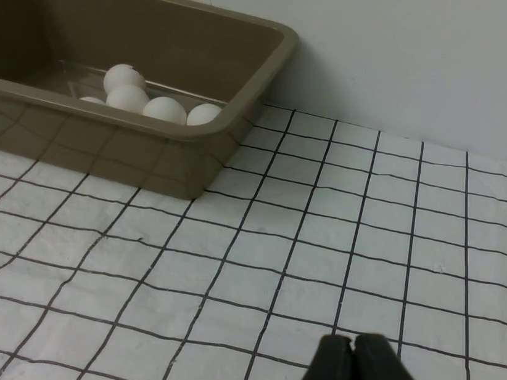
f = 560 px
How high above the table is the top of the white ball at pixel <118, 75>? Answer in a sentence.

It reaches 1.6 inches.

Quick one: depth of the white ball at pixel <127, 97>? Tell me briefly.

Looks like 20.5 inches.

